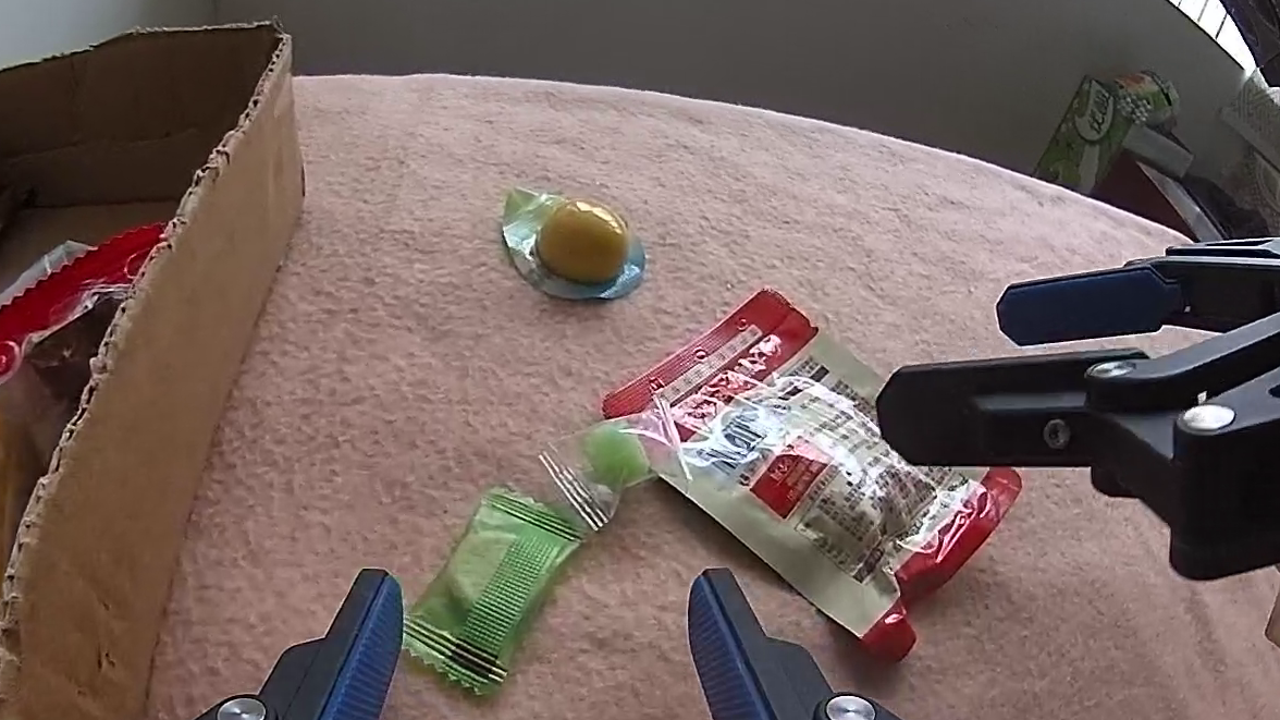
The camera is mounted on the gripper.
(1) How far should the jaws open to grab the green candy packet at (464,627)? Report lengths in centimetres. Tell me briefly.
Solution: 2.1 cm or so.
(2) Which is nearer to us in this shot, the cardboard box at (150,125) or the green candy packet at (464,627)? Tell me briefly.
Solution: It looks like the green candy packet is nearer.
